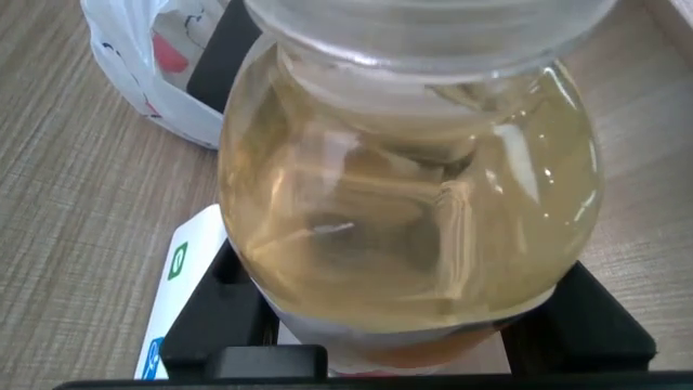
direct distance the spot at pixel (178, 156)–the spot at pixel (90, 167) (cm) = 5
the spot at pixel (17, 140)–the spot at pixel (77, 312) distance (cm) = 9
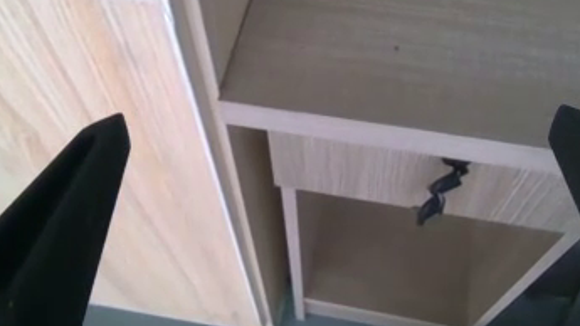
direct distance the drawer handle at (437, 190)–the spot at pixel (258, 217) (cm) = 25
the spot at pixel (170, 116)–the spot at pixel (335, 71) distance (cm) = 12
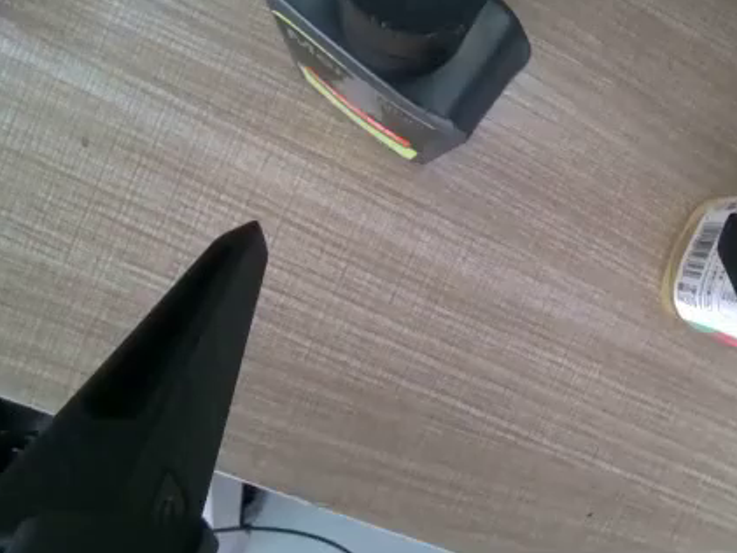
direct distance the spot at pixel (709, 170)–the spot at pixel (168, 168) (cm) = 25
the spot at pixel (393, 177)–the spot at pixel (459, 525) distance (cm) = 17
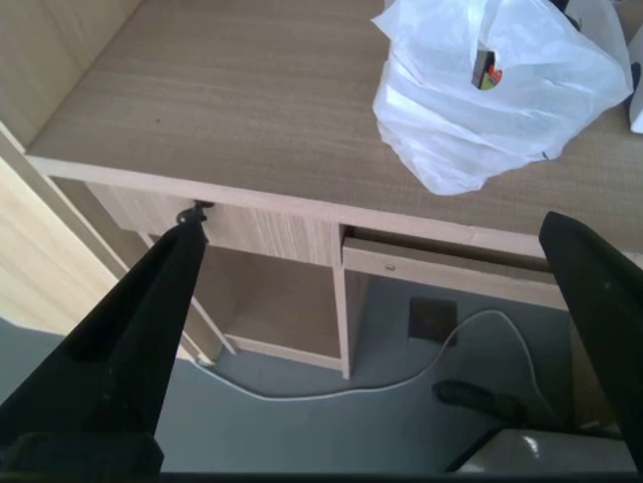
direct distance the spot at pixel (20, 82)–the bag at (505, 93) (cm) = 45
the spot at pixel (604, 176)–the spot at pixel (488, 328) distance (cm) = 71
